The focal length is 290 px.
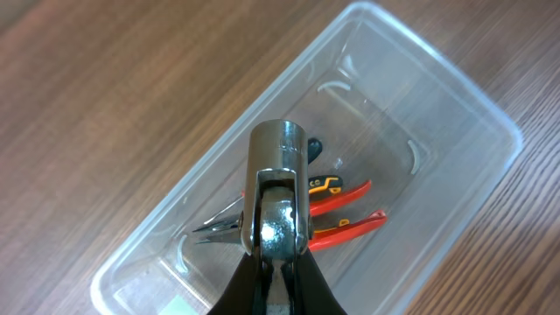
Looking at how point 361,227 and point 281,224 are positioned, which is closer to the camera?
point 281,224

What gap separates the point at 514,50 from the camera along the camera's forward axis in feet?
1.127

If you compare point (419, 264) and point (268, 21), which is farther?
point (268, 21)

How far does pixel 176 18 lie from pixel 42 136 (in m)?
0.195

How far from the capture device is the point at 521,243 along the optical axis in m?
0.317

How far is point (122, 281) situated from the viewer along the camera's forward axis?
0.953ft

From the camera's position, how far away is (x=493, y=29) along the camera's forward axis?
1.133ft

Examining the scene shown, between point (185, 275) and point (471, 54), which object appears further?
point (471, 54)

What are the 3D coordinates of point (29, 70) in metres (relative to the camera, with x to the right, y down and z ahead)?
(-0.277, -0.097, 0.310)

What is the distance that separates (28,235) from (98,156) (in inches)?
4.16

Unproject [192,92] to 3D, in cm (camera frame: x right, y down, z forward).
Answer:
(-9.8, -7.4, 31.6)

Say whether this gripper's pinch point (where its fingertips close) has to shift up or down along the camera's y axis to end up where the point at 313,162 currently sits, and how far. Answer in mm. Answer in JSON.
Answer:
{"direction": "up", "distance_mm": 29}

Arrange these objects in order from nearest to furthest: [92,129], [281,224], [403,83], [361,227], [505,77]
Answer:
[281,224]
[361,227]
[403,83]
[92,129]
[505,77]

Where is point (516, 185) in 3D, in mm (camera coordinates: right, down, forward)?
(273, 32, 324)

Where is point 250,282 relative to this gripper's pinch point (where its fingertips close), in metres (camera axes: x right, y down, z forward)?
(-0.006, -0.004, -0.028)

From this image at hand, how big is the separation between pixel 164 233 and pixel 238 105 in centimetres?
15.8

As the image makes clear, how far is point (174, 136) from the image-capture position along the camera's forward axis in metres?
0.310

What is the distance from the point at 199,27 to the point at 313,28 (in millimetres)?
132

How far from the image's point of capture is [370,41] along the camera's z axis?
260 mm

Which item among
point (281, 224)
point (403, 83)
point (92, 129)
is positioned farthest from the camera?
point (92, 129)

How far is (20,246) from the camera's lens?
289 mm

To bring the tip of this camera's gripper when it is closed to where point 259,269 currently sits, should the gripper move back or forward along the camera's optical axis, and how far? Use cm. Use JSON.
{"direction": "back", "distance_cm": 2.0}

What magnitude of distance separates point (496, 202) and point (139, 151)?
1.325ft

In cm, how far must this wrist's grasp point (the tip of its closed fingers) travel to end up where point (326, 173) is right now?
22.5

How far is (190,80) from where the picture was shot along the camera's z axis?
1.043ft

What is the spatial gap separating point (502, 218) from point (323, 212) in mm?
213

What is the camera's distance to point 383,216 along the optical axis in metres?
0.267
